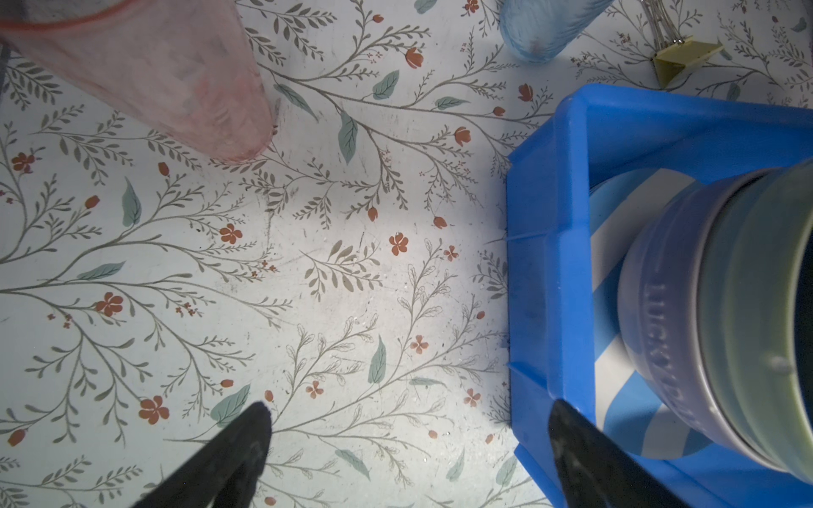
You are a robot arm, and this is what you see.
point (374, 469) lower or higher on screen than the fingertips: lower
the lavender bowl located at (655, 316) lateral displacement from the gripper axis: 5.4 inches to the right
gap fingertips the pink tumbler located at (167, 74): 6.0 inches
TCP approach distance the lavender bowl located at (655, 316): 2.4 inches
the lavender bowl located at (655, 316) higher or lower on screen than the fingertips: higher
